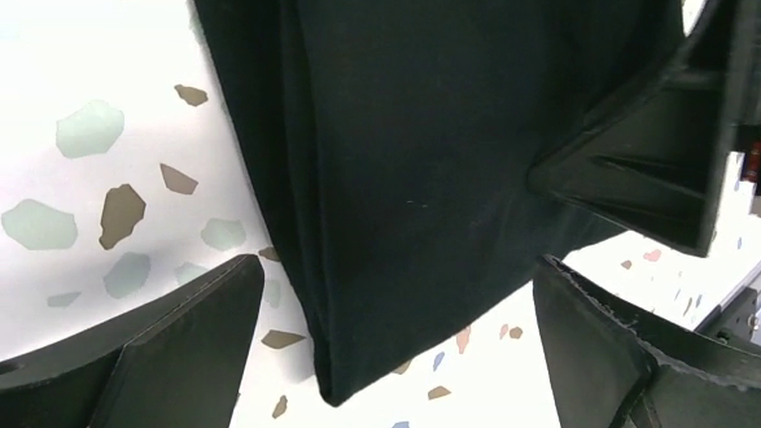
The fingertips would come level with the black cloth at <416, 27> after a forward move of 8cm.
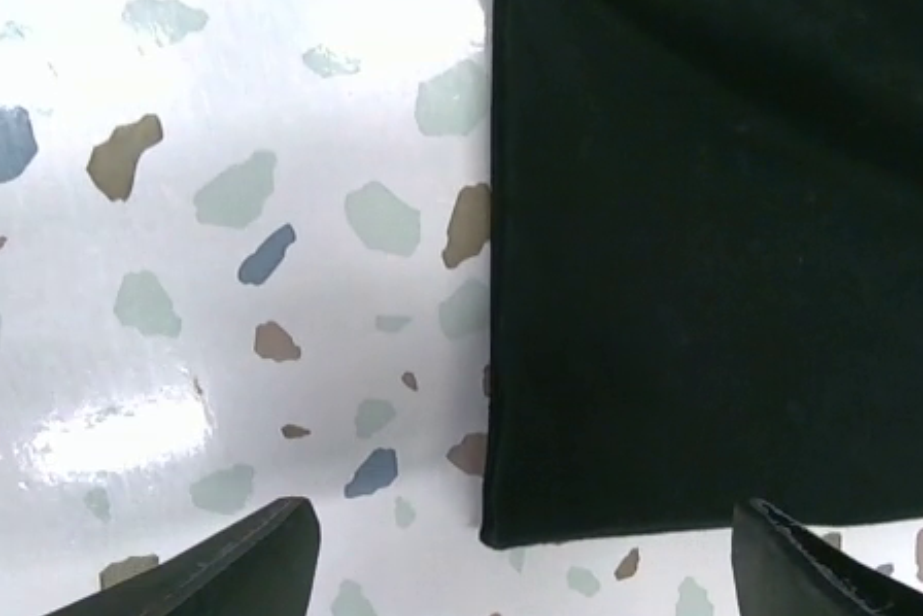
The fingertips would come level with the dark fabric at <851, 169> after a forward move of 9cm.
